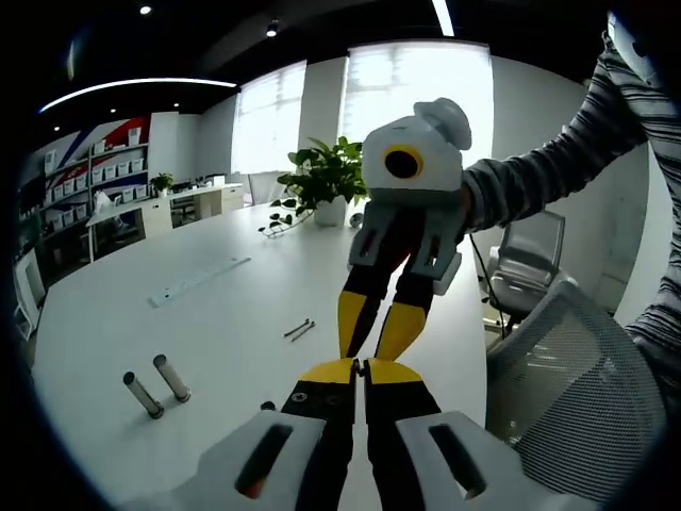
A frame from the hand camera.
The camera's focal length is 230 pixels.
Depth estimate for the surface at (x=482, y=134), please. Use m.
1.831 meters

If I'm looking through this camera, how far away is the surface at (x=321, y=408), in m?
0.067 meters

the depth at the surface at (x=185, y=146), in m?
3.674 meters

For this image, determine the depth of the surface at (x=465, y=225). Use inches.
6.2 inches

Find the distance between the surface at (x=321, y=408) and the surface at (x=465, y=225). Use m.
0.155 meters

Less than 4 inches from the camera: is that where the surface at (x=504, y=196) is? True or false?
False

